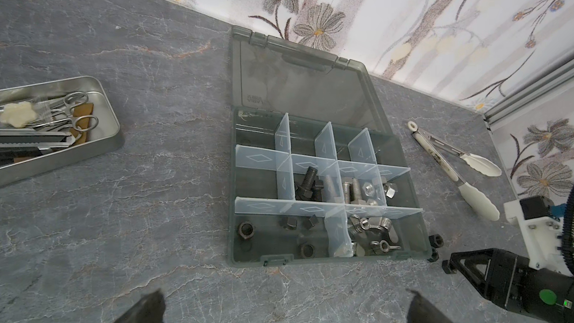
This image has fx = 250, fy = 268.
direction to move the metal tray located at (104, 138) to reach the black nut located at (246, 230), left or right: right
Compared with the black screw located at (304, 189), the jaws are further to the left in the image.
Toward the metal tray located at (104, 138), the black screw located at (304, 189) must move in the image in this vertical direction: up.
Along the image's vertical axis, the black nut located at (246, 230) is displaced from the metal tray located at (104, 138) in this direction: down.
